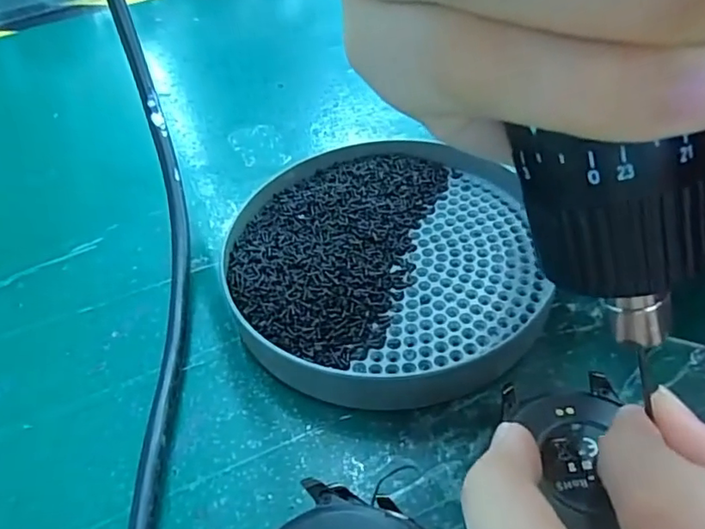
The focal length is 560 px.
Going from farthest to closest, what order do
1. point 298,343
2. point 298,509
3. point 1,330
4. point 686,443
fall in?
point 1,330, point 298,343, point 298,509, point 686,443

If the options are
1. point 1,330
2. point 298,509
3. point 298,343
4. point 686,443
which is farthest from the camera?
point 1,330

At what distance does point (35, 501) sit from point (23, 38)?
0.373 meters

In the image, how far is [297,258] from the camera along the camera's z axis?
196 millimetres

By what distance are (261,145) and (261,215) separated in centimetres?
6.9

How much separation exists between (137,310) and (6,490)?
0.069 m

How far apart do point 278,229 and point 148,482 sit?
0.096 m

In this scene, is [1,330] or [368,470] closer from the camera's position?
[368,470]

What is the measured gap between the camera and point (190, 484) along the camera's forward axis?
15.9cm

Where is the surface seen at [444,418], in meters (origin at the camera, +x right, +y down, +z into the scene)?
(0.027, 0.045, 0.165)

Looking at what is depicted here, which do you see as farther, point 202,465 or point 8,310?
point 8,310

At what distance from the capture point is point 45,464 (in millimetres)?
168

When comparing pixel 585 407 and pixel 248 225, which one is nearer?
pixel 585 407

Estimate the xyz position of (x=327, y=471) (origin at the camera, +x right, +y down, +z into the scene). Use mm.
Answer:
(-7, 58, 159)

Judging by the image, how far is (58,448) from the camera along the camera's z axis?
0.171 m

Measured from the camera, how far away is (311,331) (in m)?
0.178

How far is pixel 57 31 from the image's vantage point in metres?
0.417

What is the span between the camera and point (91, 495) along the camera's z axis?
160mm

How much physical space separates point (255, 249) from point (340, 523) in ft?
0.354

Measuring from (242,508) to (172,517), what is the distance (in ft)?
0.063

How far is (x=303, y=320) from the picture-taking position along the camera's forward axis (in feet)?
0.589

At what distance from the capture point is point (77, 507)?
0.157 meters

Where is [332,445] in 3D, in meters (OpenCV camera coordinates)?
(-0.006, 0.053, 0.164)
